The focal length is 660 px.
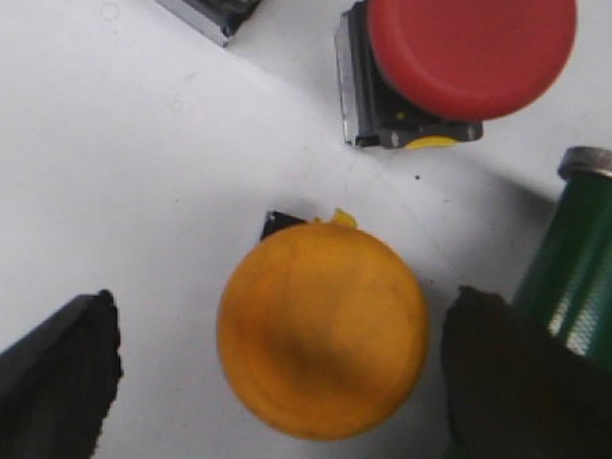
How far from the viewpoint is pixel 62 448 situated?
0.10 m

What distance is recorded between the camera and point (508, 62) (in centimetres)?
12.0

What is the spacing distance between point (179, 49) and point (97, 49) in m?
0.02

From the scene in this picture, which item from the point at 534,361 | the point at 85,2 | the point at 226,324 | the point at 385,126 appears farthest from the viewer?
the point at 85,2

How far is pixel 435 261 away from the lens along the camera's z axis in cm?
19.7

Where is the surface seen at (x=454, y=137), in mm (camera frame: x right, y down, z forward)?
(35, -22, 158)

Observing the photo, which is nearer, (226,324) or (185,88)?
(226,324)

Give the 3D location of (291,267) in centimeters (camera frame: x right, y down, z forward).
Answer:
(-0.3, 0.7, 11.8)

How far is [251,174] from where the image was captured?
0.19 metres

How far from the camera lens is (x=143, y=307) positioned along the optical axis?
19.0cm

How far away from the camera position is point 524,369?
3.73 inches

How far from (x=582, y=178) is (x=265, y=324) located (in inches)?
2.77

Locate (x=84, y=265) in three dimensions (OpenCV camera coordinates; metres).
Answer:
(-0.063, 0.010, 0.188)

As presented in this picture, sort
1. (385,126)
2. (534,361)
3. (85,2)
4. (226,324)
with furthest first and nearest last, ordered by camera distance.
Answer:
(85,2) > (385,126) > (226,324) > (534,361)

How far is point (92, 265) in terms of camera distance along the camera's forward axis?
18.8 cm

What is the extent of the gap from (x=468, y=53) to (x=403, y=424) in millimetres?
118

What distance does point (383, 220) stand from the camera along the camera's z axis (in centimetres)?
19.6

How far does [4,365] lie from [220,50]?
124 millimetres

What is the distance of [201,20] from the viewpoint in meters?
0.17

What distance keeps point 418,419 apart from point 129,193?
0.348 ft

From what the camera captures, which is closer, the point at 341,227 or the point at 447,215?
the point at 341,227

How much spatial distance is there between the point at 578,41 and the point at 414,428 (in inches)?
4.91

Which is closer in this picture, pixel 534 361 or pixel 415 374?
pixel 534 361
